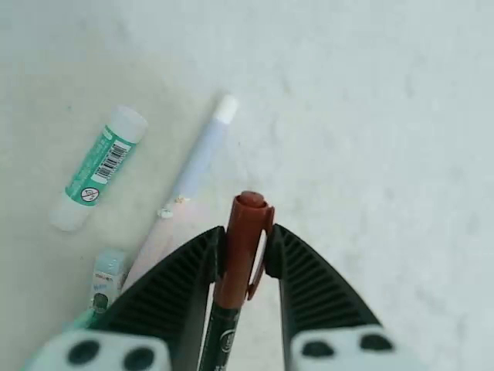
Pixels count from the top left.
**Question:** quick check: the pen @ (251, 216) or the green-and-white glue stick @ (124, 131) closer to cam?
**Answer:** pen

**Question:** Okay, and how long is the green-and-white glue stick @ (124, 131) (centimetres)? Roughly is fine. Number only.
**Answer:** 8

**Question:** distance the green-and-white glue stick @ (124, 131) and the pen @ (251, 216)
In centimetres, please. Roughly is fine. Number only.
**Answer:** 10

